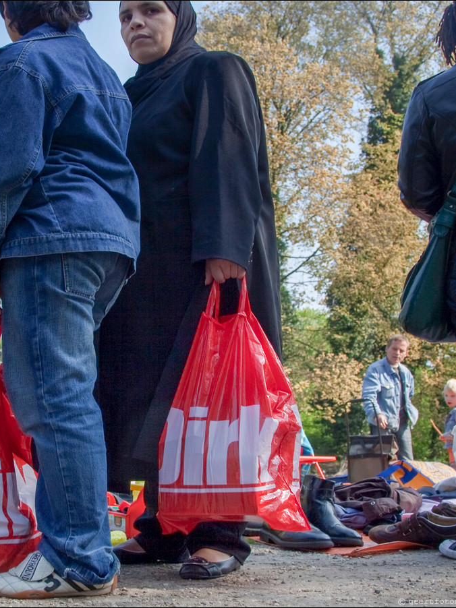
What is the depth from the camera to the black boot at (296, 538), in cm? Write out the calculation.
Opposite edges: (259, 536), (330, 538)
Actual size across the view ≈ 35.9 cm
Size in the image = sqrt((330 - 259)^2 + (538 - 536)^2) = 71 px
Focal length ≈ 710 px
Depth = focal length * actual size / size in the image = 710 * 35.9 / 71 = 359.0 cm
